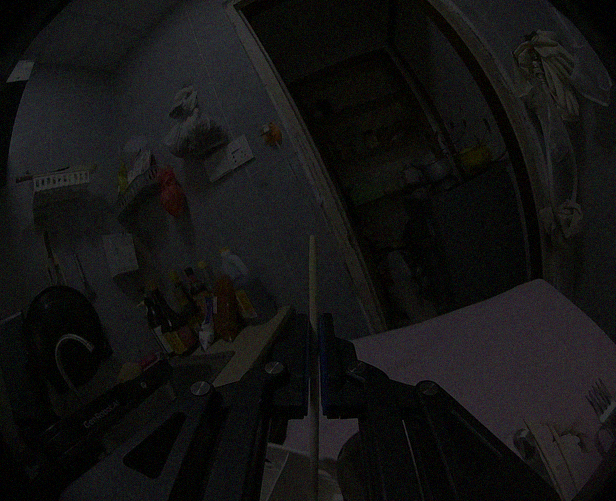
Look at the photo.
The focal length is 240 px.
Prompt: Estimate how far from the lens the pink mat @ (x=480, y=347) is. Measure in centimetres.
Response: 25.1 cm

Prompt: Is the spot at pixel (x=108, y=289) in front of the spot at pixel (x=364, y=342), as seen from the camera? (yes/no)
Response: No

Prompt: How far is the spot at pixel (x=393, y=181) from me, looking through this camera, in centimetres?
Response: 173.1 cm

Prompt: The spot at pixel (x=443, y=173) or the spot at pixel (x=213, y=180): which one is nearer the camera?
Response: The spot at pixel (x=213, y=180)

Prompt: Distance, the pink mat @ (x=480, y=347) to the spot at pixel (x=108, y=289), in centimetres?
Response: 103.2 cm

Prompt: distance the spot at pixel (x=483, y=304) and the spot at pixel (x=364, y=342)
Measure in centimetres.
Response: 23.1 cm

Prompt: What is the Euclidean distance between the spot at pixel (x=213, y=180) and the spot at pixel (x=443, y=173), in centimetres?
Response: 114.0 cm

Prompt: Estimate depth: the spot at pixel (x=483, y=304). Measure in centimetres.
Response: 32.8 cm

